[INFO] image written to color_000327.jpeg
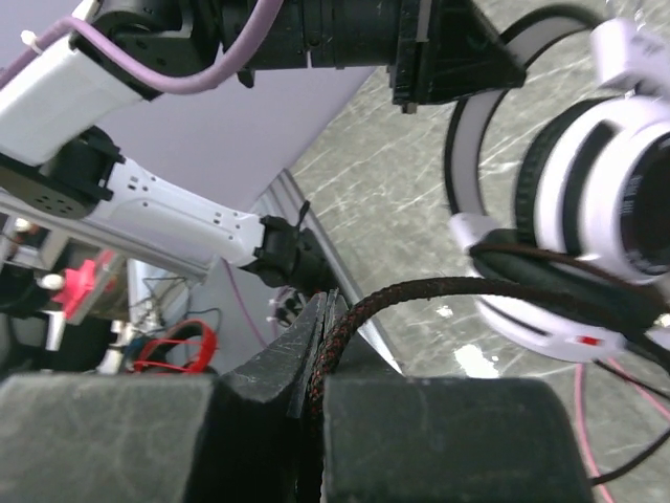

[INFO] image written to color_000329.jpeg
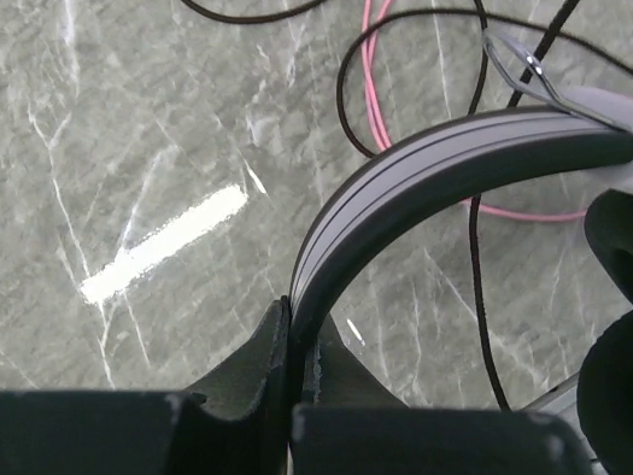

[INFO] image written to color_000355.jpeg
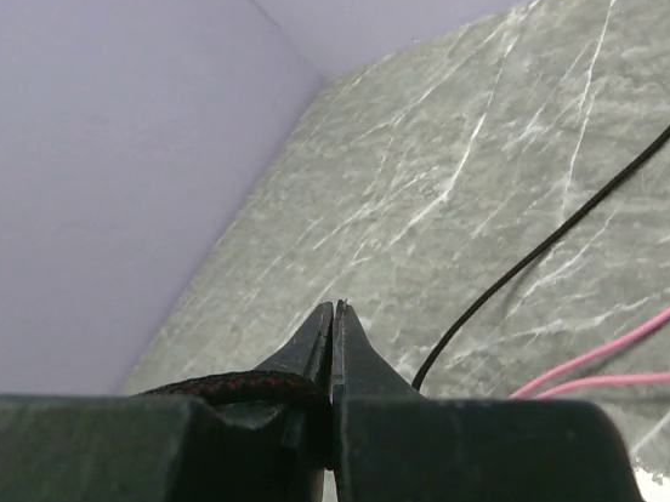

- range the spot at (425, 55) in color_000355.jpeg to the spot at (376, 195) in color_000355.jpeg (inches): 9
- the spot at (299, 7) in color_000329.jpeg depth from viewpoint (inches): 13
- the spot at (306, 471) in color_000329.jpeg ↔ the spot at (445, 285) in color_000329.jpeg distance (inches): 13
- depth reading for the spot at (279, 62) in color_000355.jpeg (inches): 33
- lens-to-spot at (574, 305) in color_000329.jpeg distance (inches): 14
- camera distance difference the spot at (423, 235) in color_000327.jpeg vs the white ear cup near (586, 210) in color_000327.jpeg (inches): 15
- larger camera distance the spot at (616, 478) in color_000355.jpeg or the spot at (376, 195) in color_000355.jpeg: spot at (376, 195) in color_000355.jpeg
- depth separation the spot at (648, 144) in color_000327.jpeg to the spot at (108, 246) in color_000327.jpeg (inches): 24
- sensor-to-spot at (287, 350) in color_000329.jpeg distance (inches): 4
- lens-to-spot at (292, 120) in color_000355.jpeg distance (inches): 34
